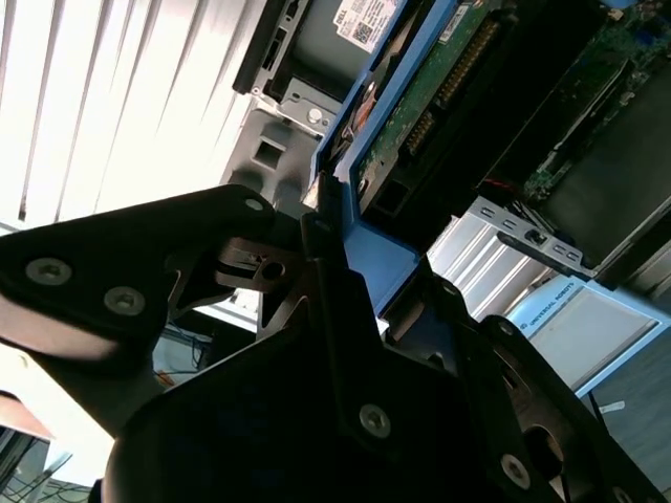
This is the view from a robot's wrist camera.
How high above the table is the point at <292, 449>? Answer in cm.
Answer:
42.2 cm
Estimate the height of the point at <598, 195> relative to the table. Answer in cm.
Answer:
8.3 cm
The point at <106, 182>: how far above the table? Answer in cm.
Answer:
0.0 cm
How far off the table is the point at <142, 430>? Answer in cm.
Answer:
42.4 cm
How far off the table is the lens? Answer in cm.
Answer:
45.8 cm
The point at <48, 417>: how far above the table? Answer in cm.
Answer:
41.4 cm
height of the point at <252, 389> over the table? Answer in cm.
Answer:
41.3 cm
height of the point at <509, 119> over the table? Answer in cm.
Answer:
34.8 cm
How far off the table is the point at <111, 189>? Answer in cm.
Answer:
0.0 cm
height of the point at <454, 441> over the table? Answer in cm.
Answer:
41.3 cm
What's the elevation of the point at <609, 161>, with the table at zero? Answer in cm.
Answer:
5.5 cm
